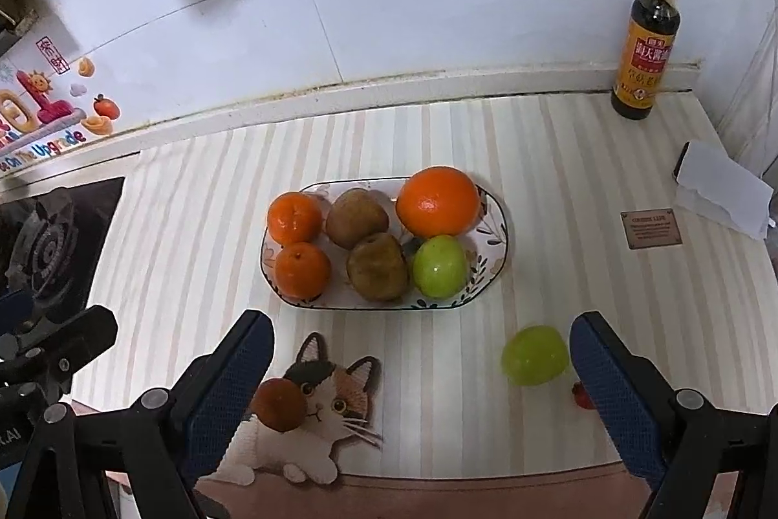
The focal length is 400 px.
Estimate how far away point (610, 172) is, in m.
0.460
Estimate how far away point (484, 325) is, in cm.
38.7
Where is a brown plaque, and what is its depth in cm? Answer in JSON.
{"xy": [654, 228], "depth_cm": 41.3}
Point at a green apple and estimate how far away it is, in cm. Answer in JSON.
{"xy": [439, 266], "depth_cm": 36.6}
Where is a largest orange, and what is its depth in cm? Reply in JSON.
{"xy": [439, 201], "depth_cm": 38.3}
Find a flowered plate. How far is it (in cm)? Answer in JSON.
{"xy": [486, 245], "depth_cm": 41.7}
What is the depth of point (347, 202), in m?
0.404
